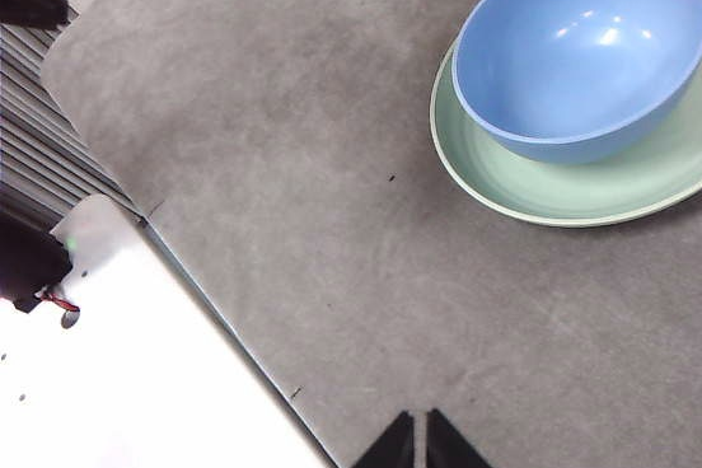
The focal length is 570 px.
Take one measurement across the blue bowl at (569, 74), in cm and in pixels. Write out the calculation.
True size ≈ 12.6 cm
Edge pixels: (453, 75), (691, 75)
Size in the image = 691 - 453 = 238 px
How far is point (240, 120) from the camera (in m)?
0.477
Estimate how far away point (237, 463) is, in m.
0.355
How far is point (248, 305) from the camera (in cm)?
40.0
